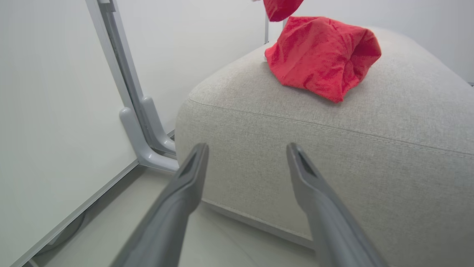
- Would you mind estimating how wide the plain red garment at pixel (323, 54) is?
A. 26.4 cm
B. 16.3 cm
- B. 16.3 cm
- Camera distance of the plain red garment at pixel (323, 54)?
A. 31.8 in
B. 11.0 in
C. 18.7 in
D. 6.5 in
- B. 11.0 in
